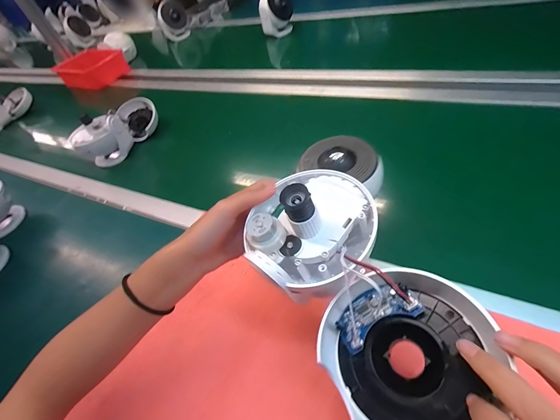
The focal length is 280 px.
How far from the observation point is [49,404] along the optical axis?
25.7 centimetres

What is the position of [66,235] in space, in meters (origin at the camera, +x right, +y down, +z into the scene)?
(-0.426, 0.051, 0.553)

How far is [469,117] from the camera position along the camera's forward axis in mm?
555

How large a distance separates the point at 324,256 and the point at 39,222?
2.237 ft

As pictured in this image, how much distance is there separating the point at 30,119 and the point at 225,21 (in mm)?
892

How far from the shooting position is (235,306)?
14.90 inches

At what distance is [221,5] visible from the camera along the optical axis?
52.69 inches

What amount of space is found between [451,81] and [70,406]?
2.703 ft

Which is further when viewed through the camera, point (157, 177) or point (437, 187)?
point (157, 177)

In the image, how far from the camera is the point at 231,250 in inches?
11.48

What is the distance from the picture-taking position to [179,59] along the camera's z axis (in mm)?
1316

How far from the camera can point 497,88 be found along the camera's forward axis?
1.868 feet

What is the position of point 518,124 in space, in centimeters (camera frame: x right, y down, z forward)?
(45.3, -16.2, 52.6)

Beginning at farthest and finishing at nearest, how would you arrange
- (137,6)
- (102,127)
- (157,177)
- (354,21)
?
(354,21) > (137,6) > (157,177) > (102,127)

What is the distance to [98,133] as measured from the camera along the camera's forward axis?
24.39 inches

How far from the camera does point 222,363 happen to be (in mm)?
339

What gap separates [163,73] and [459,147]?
98.4cm

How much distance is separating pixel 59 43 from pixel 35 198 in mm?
1032

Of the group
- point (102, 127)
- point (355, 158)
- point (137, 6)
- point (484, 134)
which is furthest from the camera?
point (137, 6)

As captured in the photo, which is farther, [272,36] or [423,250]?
[272,36]

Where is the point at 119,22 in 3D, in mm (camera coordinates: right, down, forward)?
(-983, -1149, 1694)

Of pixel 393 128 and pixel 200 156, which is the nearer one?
pixel 393 128

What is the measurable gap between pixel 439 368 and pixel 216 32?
153.0 centimetres
